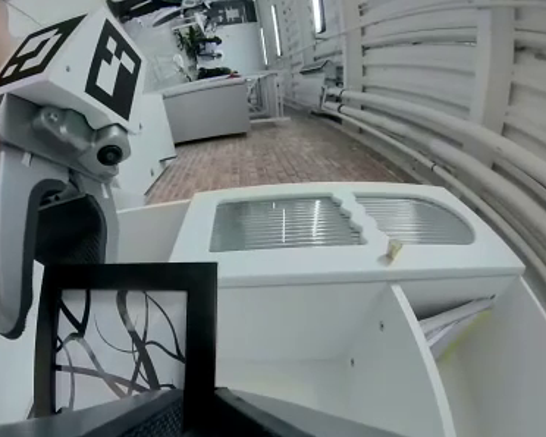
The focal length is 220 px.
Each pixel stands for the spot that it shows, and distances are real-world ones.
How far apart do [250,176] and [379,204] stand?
3.477 feet

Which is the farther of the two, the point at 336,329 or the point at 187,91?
the point at 187,91

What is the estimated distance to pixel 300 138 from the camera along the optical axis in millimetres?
2232

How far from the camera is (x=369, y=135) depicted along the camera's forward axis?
2.129 metres

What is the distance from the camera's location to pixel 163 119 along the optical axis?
171.2 centimetres

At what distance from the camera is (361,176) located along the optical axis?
1478mm

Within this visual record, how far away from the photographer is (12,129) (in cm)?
6.0

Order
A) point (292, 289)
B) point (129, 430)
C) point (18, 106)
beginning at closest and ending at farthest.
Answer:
1. point (129, 430)
2. point (18, 106)
3. point (292, 289)

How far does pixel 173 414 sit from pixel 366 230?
0.367 meters

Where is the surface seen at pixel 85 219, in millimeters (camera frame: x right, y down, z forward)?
(-129, -7, 123)

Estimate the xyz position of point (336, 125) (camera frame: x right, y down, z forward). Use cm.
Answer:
(78.0, -110.6, 277.0)

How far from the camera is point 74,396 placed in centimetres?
6.5

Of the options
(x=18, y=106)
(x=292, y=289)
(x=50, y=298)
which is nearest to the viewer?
(x=18, y=106)

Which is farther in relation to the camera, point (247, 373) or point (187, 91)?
point (187, 91)

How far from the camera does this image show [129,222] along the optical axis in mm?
513

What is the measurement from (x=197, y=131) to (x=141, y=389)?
7.852 feet

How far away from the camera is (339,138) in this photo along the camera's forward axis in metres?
2.275

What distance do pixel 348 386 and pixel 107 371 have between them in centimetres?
43.5

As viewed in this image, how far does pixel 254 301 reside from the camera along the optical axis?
301 millimetres

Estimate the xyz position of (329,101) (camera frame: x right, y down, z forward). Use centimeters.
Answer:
(71.1, -138.2, 272.8)

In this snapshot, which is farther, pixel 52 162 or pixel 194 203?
pixel 194 203

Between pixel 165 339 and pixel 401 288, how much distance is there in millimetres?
319

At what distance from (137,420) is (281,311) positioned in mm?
287
